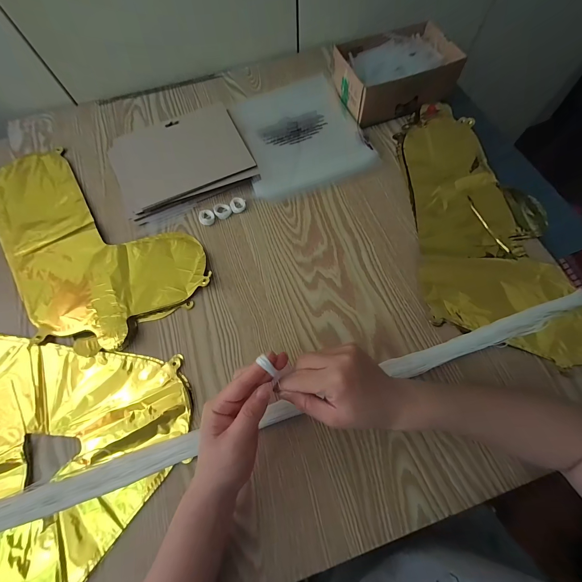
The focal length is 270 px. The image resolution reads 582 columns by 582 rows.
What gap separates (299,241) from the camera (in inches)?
16.44

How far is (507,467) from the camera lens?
0.301 metres

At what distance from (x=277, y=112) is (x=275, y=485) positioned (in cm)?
58.8

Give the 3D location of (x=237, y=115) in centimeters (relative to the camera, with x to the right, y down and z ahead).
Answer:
(-10.0, -32.9, 51.5)

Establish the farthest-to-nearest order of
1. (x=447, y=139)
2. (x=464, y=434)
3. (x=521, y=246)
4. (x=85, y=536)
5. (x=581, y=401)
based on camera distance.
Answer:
(x=447, y=139) > (x=521, y=246) > (x=581, y=401) > (x=85, y=536) > (x=464, y=434)

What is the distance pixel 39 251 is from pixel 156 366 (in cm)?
27.2

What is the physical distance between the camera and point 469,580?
215 millimetres

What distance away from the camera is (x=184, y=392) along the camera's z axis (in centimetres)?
34.1

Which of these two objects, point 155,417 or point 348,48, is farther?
point 348,48

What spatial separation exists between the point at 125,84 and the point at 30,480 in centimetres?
71.1

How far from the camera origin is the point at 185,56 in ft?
1.975

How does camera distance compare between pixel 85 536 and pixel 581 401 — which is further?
pixel 581 401

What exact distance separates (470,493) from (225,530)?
25.7 centimetres

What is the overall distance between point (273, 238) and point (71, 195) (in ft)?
1.164

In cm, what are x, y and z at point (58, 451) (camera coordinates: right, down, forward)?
(-27.4, 18.9, 32.4)

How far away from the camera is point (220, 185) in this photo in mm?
451

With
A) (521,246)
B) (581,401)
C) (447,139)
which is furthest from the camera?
(447,139)

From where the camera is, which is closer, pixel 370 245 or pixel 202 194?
pixel 370 245

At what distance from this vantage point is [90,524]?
296 millimetres

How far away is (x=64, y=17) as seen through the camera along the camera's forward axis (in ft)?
1.554

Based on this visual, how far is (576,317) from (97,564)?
0.621m

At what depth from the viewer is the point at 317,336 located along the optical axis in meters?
0.363

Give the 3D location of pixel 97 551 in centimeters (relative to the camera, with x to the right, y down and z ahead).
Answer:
(-20.5, 27.6, 29.0)
